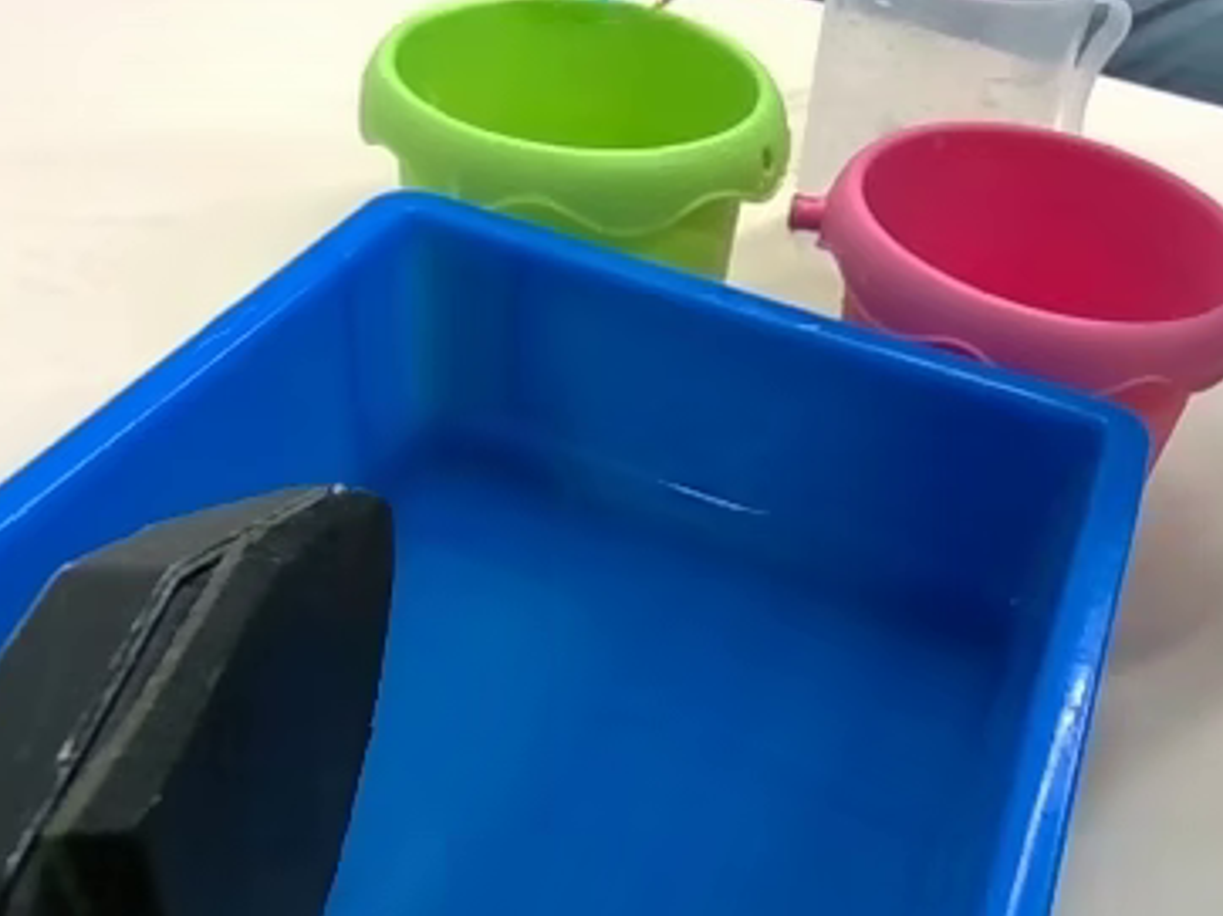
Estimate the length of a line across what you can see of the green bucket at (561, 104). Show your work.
Real size: about 12.1 cm
Edges: (379, 49), (783, 173)
Size in the image = sqrt((783 - 379)^2 + (173 - 49)^2) = 423 px
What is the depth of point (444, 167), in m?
0.360
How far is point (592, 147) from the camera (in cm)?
44.0
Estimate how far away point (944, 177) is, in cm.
39.3
